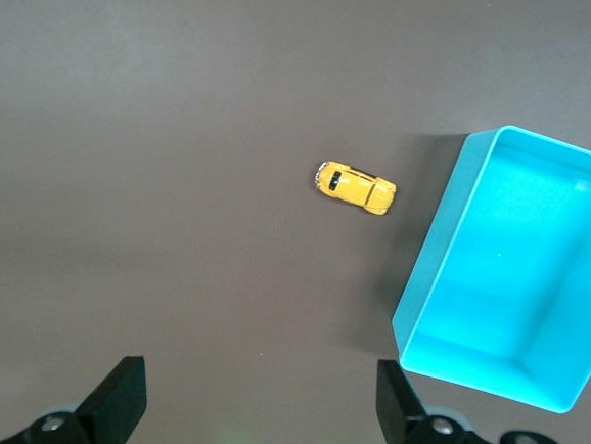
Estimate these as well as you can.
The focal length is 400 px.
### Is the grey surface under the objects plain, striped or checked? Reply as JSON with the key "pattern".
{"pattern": "plain"}

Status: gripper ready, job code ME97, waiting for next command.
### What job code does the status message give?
ME97

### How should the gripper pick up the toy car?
Grip it gently across its sides.

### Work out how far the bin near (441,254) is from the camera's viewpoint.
The bin near (441,254) sits about 45.0cm away.

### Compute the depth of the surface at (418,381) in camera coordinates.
Estimated at 62.0cm.

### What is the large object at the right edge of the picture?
It is an open, empty bright blue plastic bin.

